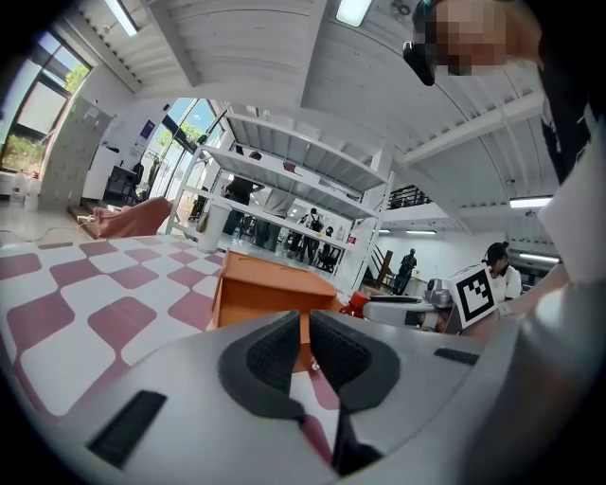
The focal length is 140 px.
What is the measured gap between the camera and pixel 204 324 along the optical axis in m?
0.162

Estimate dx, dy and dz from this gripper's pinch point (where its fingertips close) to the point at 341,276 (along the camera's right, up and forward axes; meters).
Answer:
(0.512, -0.419, 1.820)

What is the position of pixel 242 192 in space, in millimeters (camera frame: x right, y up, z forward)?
(-887, 721, 1929)

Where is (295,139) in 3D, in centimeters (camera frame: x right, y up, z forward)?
(-8.2, 104.3, 127.2)

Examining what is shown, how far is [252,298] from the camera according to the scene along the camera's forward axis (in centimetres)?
23.8

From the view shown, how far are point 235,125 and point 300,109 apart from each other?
3.424ft

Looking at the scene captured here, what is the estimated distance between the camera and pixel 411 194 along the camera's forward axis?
451.6 centimetres

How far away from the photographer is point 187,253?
0.374 meters

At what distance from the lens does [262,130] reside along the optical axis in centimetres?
123.6

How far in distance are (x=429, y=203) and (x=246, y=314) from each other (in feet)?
17.596

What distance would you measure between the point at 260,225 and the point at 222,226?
1.581m

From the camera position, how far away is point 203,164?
4822 millimetres

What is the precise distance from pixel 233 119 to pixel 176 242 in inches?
58.71

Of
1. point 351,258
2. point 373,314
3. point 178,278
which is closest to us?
point 373,314

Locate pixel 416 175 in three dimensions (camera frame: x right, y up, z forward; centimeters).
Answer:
(201.9, 120.1, 205.7)

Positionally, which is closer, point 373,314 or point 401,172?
point 373,314

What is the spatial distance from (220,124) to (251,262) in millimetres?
8146

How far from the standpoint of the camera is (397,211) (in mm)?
4663

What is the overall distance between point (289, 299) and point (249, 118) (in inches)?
64.58

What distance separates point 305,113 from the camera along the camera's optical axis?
166.6 cm

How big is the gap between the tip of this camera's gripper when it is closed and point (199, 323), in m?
0.171

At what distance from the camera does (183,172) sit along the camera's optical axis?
4.170 meters

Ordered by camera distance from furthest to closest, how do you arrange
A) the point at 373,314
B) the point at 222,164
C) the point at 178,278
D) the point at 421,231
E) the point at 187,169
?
the point at 421,231, the point at 222,164, the point at 187,169, the point at 178,278, the point at 373,314

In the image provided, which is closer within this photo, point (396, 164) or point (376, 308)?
point (376, 308)

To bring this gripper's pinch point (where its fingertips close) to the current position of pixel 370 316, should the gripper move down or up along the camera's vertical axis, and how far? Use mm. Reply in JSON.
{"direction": "down", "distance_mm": 53}

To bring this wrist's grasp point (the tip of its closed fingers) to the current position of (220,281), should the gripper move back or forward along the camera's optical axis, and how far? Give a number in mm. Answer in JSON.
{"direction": "forward", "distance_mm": 84}

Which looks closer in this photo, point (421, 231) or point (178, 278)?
point (178, 278)
